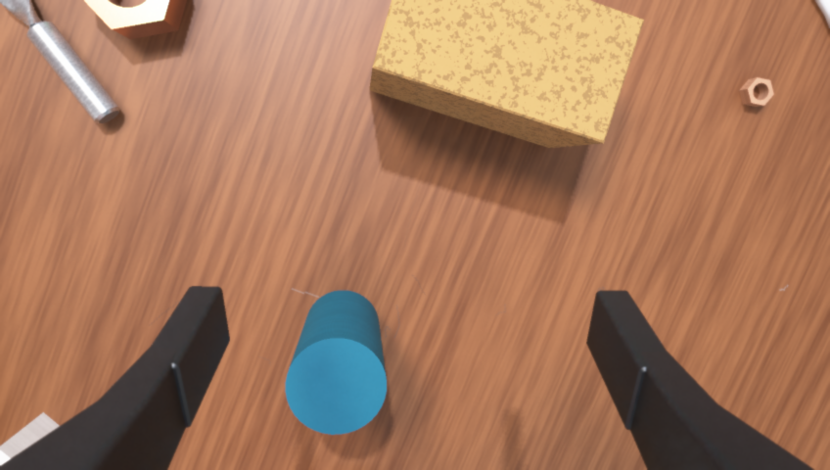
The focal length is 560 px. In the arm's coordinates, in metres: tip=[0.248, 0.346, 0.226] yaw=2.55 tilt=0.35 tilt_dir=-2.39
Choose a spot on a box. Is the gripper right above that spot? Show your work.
Box: at (510, 64)
Spot straight below the gripper: (384, 240)
Offset right in the picture ~ 0.045 m
Offset up in the picture ~ 0.077 m
Picture right, in the arm's axes = (cos(yaw), sin(yaw)) = (cos(2.55), sin(2.55)) = (-0.830, 0.558)
Picture up, in the arm's axes = (-sin(yaw), cos(yaw)) = (-0.558, -0.830)
Move = offset right * picture right + offset up * picture up = 0.045 * (-0.830, 0.558) + 0.077 * (-0.558, -0.830) = (-0.080, -0.039) m
Goal = tip + move = (0.248, 0.346) + (-0.080, -0.039) = (0.168, 0.307) m
Length of the move = sqrt((-0.080)**2 + (-0.039)**2) = 0.089 m
Lined up (within 0.02 m)? 0.089 >= 0.02, so no
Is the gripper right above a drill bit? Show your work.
Drill bit: at (65, 62)
Spot straight below the gripper: (384, 240)
Offset right in the picture ~ -0.142 m
Offset up in the picture ~ 0.082 m
Picture right, in the arm's axes = (cos(yaw), sin(yaw)) = (cos(2.55), sin(2.55)) = (-0.830, 0.558)
Picture up, in the arm's axes = (-sin(yaw), cos(yaw)) = (-0.558, -0.830)
Move = offset right * picture right + offset up * picture up = -0.142 * (-0.830, 0.558) + 0.082 * (-0.558, -0.830) = (0.072, -0.147) m
Goal = tip + move = (0.248, 0.346) + (0.072, -0.147) = (0.320, 0.199) m
Length of the move = sqrt(0.072**2 + (-0.147)**2) = 0.164 m
Lined up (within 0.02 m)? 0.164 >= 0.02, so no
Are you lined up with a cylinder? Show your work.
Cylinder: at (338, 365)
Spot straight below the gripper: (384, 240)
Offset right in the picture ~ -0.021 m
Offset up in the picture ~ -0.036 m
Picture right, in the arm's axes = (cos(yaw), sin(yaw)) = (cos(2.55), sin(2.55)) = (-0.830, 0.558)
Picture up, in the arm's axes = (-sin(yaw), cos(yaw)) = (-0.558, -0.830)
Move = offset right * picture right + offset up * picture up = -0.021 * (-0.830, 0.558) + (-0.036) * (-0.558, -0.830) = (0.038, 0.018) m
Goal = tip + move = (0.248, 0.346) + (0.038, 0.018) = (0.286, 0.364) m
Length of the move = sqrt(0.038**2 + 0.018**2) = 0.042 m
Lined up (within 0.02 m)? 0.042 >= 0.02, so no
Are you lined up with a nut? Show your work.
Nut: at (763, 92)
Spot straight below the gripper: (384, 240)
Offset right in the picture ~ 0.196 m
Offset up in the picture ~ 0.078 m
Picture right, in the arm's axes = (cos(yaw), sin(yaw)) = (cos(2.55), sin(2.55)) = (-0.830, 0.558)
Picture up, in the arm's axes = (-sin(yaw), cos(yaw)) = (-0.558, -0.830)
Move = offset right * picture right + offset up * picture up = 0.196 * (-0.830, 0.558) + 0.078 * (-0.558, -0.830) = (-0.206, 0.045) m
Goal = tip + move = (0.248, 0.346) + (-0.206, 0.045) = (0.042, 0.391) m
Length of the move = sqrt((-0.206)**2 + 0.045**2) = 0.211 m
Lined up (within 0.02 m)? 0.211 >= 0.02, so no
